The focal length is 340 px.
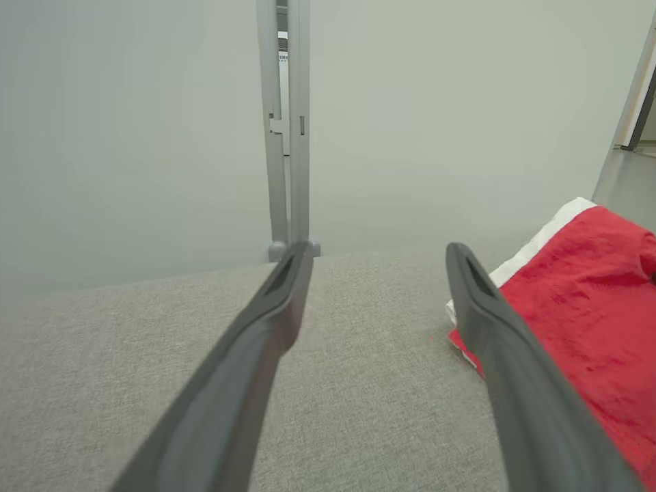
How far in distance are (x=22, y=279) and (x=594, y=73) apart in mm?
1342

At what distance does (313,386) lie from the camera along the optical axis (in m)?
0.25

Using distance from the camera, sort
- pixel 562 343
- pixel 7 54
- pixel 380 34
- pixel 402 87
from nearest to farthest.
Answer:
pixel 562 343
pixel 7 54
pixel 380 34
pixel 402 87

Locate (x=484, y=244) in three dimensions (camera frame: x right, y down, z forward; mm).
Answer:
(229, -2, 465)

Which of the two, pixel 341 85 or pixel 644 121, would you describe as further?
pixel 644 121

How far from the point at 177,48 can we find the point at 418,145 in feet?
1.59

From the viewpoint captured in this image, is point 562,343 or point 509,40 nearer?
point 562,343

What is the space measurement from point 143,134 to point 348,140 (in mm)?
363

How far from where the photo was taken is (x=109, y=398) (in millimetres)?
243

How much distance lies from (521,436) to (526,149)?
3.092ft

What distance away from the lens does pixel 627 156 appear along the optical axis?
318.7cm

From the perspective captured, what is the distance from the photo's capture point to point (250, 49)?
571 millimetres

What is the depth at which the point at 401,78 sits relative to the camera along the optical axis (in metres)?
0.65

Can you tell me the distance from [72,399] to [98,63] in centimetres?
50.8

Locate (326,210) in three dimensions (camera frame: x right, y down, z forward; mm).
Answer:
(-2, -79, 731)

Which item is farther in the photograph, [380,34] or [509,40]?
[509,40]

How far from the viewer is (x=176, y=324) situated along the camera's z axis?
12.26 inches

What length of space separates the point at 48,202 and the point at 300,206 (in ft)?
1.39

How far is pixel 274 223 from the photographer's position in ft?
2.37

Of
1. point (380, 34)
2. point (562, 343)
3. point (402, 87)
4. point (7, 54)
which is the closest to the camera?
point (562, 343)

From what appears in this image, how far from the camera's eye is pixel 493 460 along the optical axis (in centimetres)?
19.6

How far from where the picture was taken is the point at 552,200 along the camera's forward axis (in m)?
0.92

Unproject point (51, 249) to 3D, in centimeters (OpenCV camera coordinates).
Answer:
(-48.2, 0.6, 62.5)
